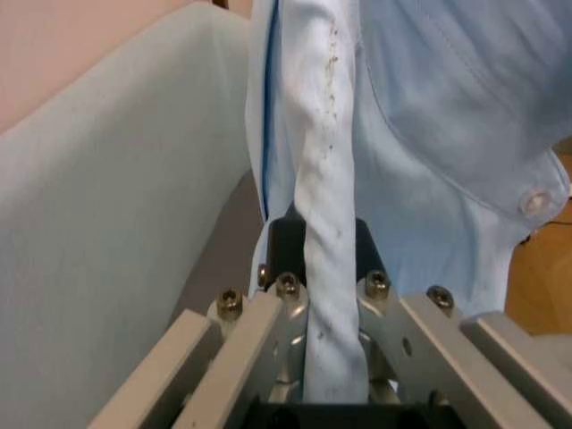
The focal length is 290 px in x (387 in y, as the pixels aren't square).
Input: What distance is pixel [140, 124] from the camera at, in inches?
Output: 22.3 inches.
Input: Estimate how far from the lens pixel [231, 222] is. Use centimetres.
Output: 81.8 centimetres.
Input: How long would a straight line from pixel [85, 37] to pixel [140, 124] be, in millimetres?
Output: 135 millimetres.
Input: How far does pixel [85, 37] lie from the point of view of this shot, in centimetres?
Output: 49.5 centimetres.
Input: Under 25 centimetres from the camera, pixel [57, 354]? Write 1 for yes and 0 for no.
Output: 0
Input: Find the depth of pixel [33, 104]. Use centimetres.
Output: 43.0 centimetres.
